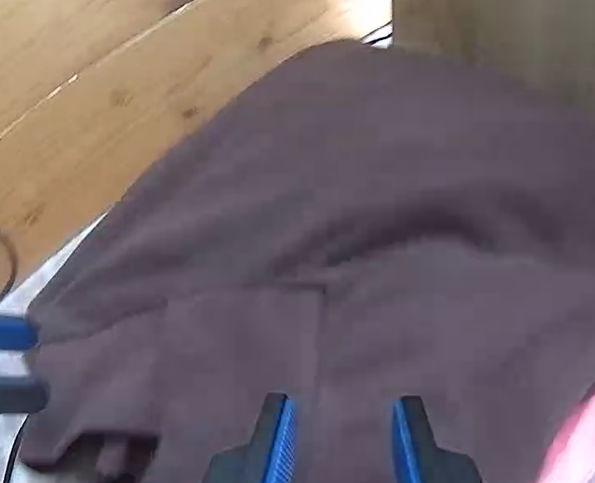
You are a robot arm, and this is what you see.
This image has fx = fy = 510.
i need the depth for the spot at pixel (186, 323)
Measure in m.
Around 0.201 m.

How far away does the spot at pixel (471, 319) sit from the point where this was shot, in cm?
Around 16.6 cm.

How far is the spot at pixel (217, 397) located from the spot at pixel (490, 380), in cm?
Around 9.6 cm.

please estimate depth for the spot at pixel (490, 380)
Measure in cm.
Around 15.0 cm.

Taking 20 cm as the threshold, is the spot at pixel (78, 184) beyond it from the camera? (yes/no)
Yes.

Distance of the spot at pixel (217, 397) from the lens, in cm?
Around 17.8 cm.

